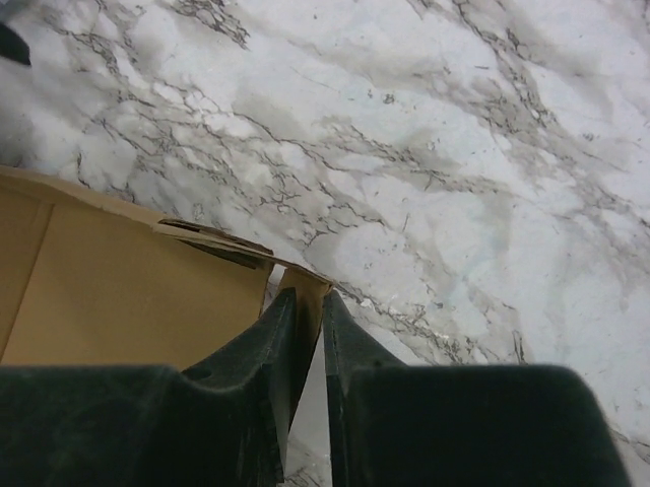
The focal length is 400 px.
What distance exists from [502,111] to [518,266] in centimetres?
10.2

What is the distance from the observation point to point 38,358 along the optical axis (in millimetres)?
247

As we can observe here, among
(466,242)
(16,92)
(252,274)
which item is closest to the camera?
(252,274)

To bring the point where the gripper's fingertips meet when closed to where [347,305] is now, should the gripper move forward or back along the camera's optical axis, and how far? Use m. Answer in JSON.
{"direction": "forward", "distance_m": 0.102}

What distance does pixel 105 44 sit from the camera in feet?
0.898

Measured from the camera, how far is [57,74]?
0.273 meters

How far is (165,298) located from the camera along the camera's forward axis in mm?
237

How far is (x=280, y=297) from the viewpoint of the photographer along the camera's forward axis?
132 millimetres

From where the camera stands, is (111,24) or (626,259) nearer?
(626,259)

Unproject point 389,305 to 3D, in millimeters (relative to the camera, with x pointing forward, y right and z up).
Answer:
(250, 38, -37)

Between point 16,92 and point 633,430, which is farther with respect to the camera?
point 16,92

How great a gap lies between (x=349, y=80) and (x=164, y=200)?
5.77 inches

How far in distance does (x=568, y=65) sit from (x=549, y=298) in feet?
0.507

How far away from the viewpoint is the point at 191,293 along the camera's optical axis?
0.770 feet

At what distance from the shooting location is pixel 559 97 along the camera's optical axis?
0.848ft

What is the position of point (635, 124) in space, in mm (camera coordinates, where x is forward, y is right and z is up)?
(255, 199, 79)

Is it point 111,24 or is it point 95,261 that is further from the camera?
point 111,24

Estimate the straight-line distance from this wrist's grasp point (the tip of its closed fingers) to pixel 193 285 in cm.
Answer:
11.3

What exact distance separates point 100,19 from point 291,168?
175 millimetres

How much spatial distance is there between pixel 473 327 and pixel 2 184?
30.7 centimetres

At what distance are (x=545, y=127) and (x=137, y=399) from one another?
0.288 m

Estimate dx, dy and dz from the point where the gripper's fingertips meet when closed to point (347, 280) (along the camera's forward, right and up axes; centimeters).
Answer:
(10.3, 1.8, -0.2)

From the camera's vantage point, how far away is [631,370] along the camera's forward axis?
0.241 metres

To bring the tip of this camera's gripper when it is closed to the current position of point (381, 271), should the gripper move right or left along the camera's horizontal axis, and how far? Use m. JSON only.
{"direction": "right", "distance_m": 0.039}

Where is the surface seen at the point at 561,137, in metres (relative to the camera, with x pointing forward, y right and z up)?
(0.256, 0.151, 0.071)

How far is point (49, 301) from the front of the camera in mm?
246

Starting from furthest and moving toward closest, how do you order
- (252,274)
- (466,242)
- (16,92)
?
(16,92), (466,242), (252,274)
